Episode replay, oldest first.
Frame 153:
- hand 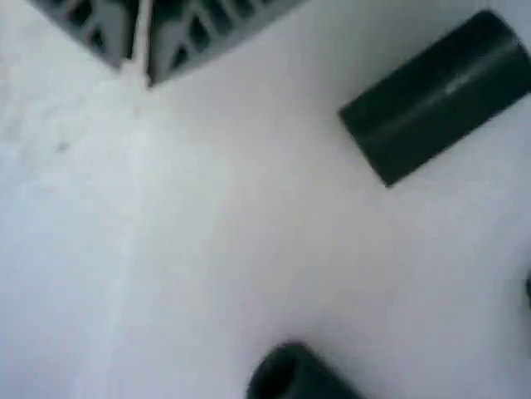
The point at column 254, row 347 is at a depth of 0.159 m.
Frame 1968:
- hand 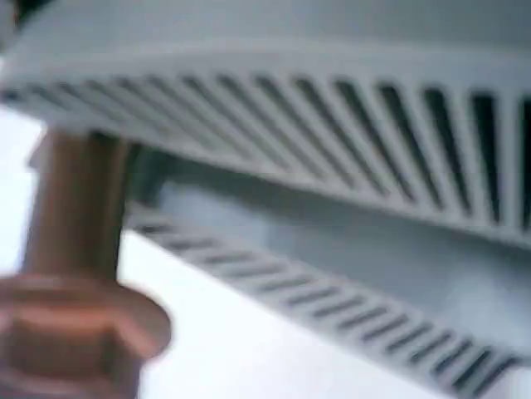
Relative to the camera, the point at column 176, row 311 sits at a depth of 0.232 m.
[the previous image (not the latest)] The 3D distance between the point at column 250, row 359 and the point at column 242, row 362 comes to 0.004 m.
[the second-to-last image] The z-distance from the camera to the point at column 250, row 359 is 0.156 m.
